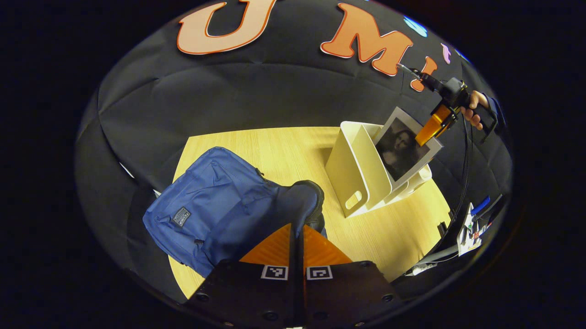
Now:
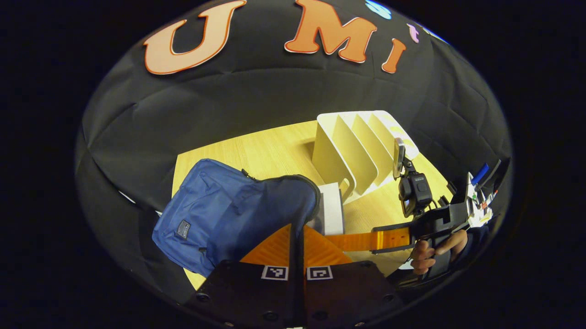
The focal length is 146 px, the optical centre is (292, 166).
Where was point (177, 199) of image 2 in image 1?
[180, 183]
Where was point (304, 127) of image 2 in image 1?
[323, 132]
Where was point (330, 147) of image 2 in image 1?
[348, 157]
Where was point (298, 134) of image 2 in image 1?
[316, 138]
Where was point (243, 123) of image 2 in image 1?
[263, 117]
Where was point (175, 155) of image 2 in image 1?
[186, 136]
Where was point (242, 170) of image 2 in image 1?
[256, 168]
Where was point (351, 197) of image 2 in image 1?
[359, 210]
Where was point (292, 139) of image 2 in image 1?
[308, 141]
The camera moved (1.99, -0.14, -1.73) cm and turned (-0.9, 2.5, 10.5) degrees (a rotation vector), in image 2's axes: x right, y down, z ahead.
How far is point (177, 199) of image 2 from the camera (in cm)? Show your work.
Same point in image 1: (180, 183)
Lens distortion: too large to triangulate
Depth ≈ 24.8 cm
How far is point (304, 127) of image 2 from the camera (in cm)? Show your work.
Same point in image 1: (323, 132)
Lens distortion: too large to triangulate
Depth ≈ 65.5 cm
